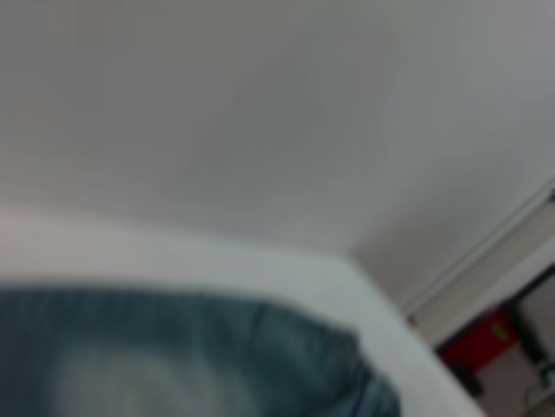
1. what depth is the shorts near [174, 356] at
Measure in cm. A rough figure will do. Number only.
43
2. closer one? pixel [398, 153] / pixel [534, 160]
pixel [398, 153]
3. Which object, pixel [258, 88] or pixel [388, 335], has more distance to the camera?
pixel [388, 335]
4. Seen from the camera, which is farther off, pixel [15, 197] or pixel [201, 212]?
pixel [201, 212]
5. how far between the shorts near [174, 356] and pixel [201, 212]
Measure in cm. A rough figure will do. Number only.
20
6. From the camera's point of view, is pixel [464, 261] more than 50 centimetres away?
Yes.
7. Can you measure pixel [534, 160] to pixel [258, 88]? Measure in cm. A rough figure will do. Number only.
81
